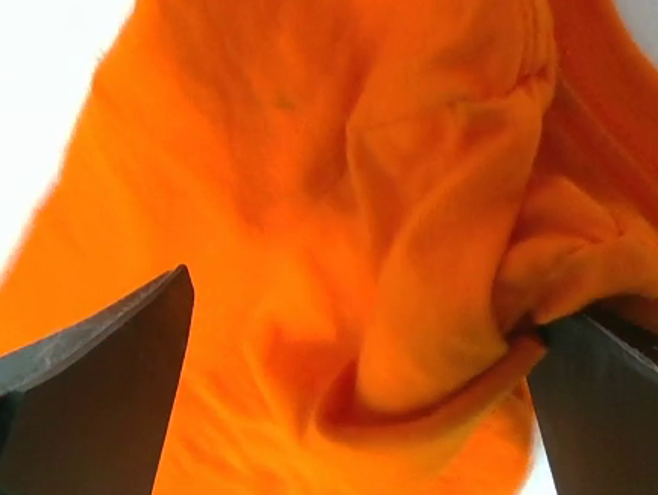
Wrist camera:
As for the spot at pixel column 613, row 348 and the spot at pixel column 523, row 114, the farther away is the spot at pixel column 523, row 114.
Of the spot at pixel column 53, row 47 and the spot at pixel column 8, row 401, the more remote from the camera is the spot at pixel column 53, row 47.
Looking through the camera, the spot at pixel column 88, row 84 is about 20 cm away.
